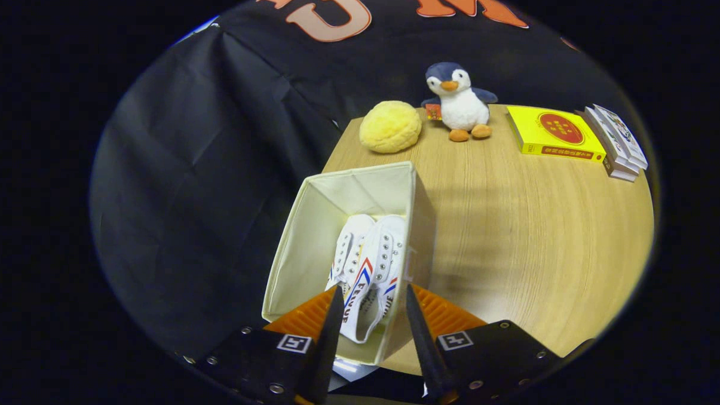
(1) If you measured straight from pixel [390, 74] to pixel [272, 165] with a ruler, what would you get, in cm?
Solution: 70.8
(2) If you measured straight from pixel [273, 193] to pixel [495, 275] with a ruler, what would you get, in cm?
Solution: 93.8
(3) If you measured straight from pixel [466, 224] to pixel [509, 171] with a ruler, what would you get, in cm?
Solution: 17.0
(4) From this vantage point, how far off is pixel [272, 165], in cm?
Solution: 87.4
(5) Find the depth of pixel [509, 171]. (Unit: cm)
Solution: 31.7
(6) which is nearer, pixel [273, 193] or pixel [285, 243]
Solution: pixel [285, 243]
